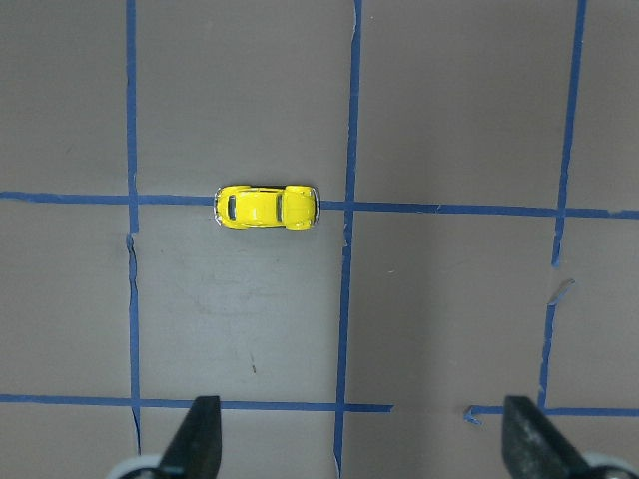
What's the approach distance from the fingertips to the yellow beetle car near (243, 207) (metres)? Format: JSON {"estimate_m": 0.329}
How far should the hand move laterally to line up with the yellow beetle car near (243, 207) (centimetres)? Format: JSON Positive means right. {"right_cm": -9.7}
